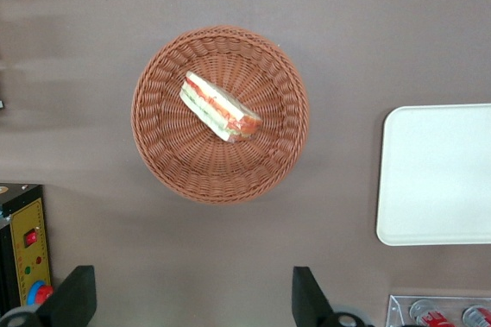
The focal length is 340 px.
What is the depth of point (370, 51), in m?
0.571
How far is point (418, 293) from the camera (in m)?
0.675
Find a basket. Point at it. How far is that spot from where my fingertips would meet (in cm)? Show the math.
Where the fingertips would meet: pixel (196, 271), depth ≈ 16.3 cm
Basket: pixel (210, 170), depth ≈ 61.6 cm
Ahead = object depth − fingertip depth = 61.6 − 16.3 = 45.3 cm
Right of the fingertips ≈ -0.7 cm
Down from the fingertips ≈ -4.1 cm
Total distance = √(ahead² + right² + down²) = √(45.3² + (-0.7)² + (-4.1)²) = 45.5 cm
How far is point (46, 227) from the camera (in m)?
0.667
